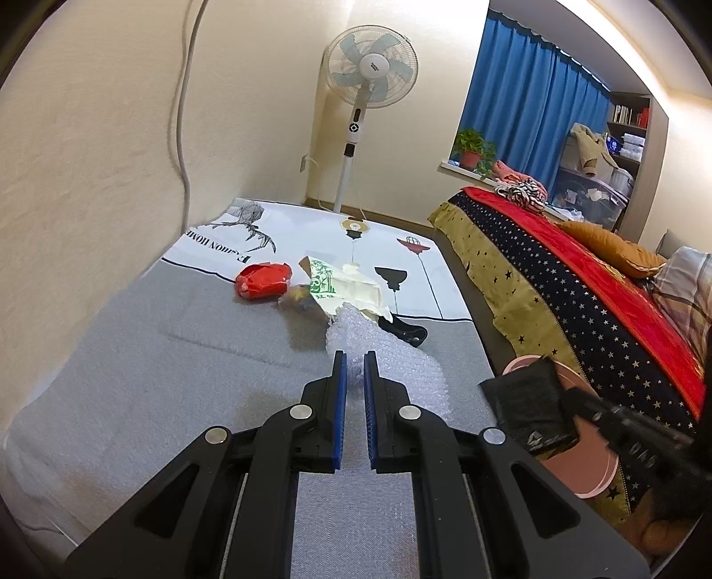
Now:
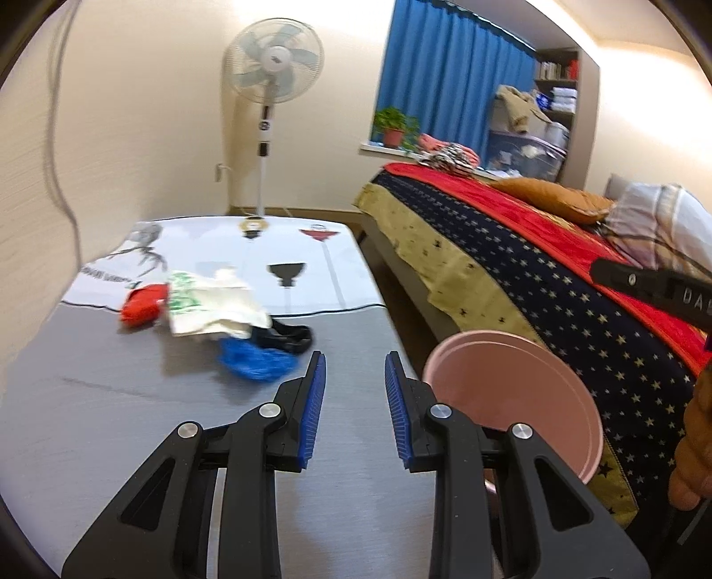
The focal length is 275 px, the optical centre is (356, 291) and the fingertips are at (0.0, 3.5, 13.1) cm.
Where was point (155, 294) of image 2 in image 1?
[279, 273]
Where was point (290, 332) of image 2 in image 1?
[408, 330]
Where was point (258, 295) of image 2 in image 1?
[383, 294]
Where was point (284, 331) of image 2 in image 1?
[402, 327]
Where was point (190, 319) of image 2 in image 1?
[331, 304]
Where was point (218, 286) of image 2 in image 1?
[354, 279]
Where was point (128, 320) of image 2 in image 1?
[251, 292]
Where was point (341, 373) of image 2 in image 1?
[445, 370]
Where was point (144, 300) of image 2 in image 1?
[270, 277]
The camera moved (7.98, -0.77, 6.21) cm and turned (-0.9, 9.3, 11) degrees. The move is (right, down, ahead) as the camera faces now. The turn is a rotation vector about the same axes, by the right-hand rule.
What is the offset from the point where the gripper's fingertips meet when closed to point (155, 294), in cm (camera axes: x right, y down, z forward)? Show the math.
In image 1: (279, 273)
Lens distortion: too large to triangulate
Depth ≈ 25.4 cm
Right of the camera ≈ -23.1 cm
Down from the camera ≈ 0.3 cm
Offset = (right, down, depth) - fingertips = (-23.1, 0.3, 25.4) - (0.0, 3.5, 13.1) = (-23.1, -3.2, 12.3) cm
Would the fingertips close on that exact spot? no
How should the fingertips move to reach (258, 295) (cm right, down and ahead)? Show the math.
In image 1: (383, 294)
Lens distortion: too large to triangulate
Depth ≈ 33.5 cm
Right of the camera ≈ -12.5 cm
Down from the camera ≈ 0.5 cm
Offset = (right, down, depth) - fingertips = (-12.5, 0.5, 33.5) - (0.0, 3.5, 13.1) = (-12.5, -3.0, 20.4) cm
Would the fingertips close on that exact spot? no
